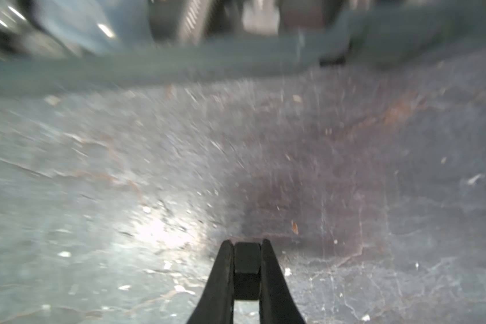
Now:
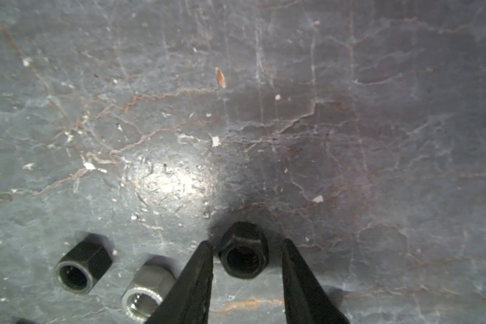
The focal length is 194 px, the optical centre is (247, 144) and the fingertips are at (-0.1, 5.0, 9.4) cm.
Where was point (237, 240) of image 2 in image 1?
out of view
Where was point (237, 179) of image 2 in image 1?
[302, 301]
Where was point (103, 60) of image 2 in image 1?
[208, 211]
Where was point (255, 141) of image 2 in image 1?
[318, 272]
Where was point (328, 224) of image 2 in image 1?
out of view
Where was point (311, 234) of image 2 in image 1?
out of view
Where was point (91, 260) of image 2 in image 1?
out of view
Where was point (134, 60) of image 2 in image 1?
[232, 212]
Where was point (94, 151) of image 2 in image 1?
[186, 276]
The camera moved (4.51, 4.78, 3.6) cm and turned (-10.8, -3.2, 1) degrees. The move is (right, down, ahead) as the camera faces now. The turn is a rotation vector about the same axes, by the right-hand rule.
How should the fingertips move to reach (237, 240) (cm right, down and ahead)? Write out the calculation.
Same point in image 1: out of view, so can't triangulate
Depth ~ 8.6 cm
Right of the camera ~ -0.4 cm
Down from the camera ~ 4.0 cm
From the fingertips = (right, down, depth) - fingertips = (-0.4, 4.0, 8.6) - (-0.1, 5.0, 9.4) = (-0.3, -1.0, -0.8) cm
Between the fingers? maybe
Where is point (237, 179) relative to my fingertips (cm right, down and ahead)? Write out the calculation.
Same point in image 1: (302, 301)
Lens distortion: small
With the camera's turn undone = (302, 301) rotated by (10.8, 3.2, -1) degrees = (309, 249)
Disparity in x = 309 - 237 = 72 px
Pixels from centre = 309 - 247 = 62 px
Depth = (focal length * move right - pixels from centre * move ahead) / disparity = (194 * 4.51 - 62 * 3.6) / 72 = (874.94 - 223.2) / 72 = 651.74 / 72 = 9.1 cm
Right of the camera = (x - centre x) * depth / focal length = (237 - 247) * 9.1 / 194 = -0.5 cm
Down from the camera = (y - centre y) * depth / focal length = (179 - 144) * 9.1 / 194 = 1.6 cm
From the fingertips = (right, down, depth) - fingertips = (-0.5, 1.6, 9.1) - (-0.1, 5.0, 9.4) = (-0.4, -3.4, -0.3) cm
Between the fingers? no
